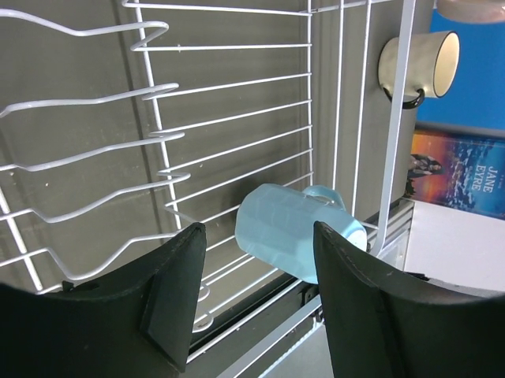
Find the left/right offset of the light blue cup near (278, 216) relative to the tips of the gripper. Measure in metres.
0.018 m to the right

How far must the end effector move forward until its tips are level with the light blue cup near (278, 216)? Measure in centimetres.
about 8.3 cm

